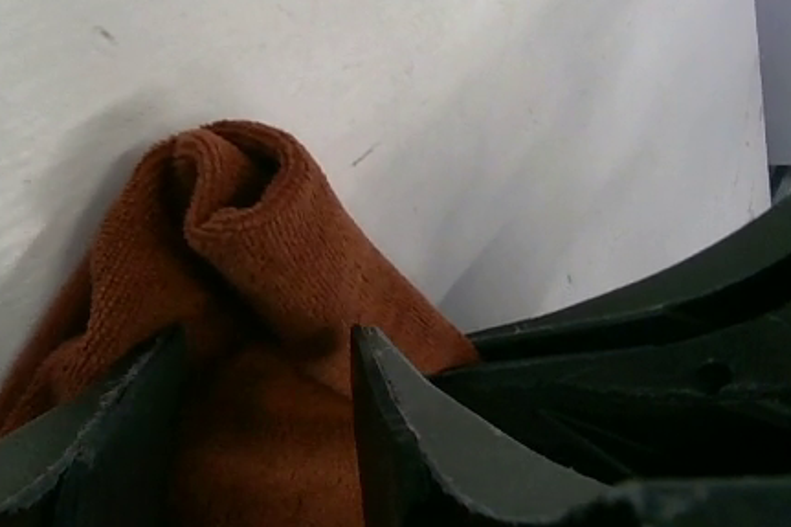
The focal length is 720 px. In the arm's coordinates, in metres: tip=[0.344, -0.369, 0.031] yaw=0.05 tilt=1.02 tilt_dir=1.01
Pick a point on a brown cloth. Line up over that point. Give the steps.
Brown cloth: at (228, 237)
Going straight down, the gripper lands at: (267, 333)
Gap right in the image ~ -0.016 m
Gap up in the image ~ 0.022 m
Image right, in the arm's axes = (cos(yaw), sin(yaw)) = (cos(0.05), sin(0.05)) = (0.999, 0.050)
Image up, in the arm's axes = (-sin(yaw), cos(yaw)) = (-0.050, 0.999)
Move = gap right * image right + gap up * image up = -0.016 * (0.999, 0.050) + 0.022 * (-0.050, 0.999) = (-0.017, 0.021) m
Target = tip + move = (0.344, -0.369) + (-0.017, 0.021) = (0.327, -0.348) m
Length of the move = sqrt((-0.017)**2 + 0.021**2) = 0.027 m
Already lined up (within 0.02 m)? 0.027 >= 0.02, so no
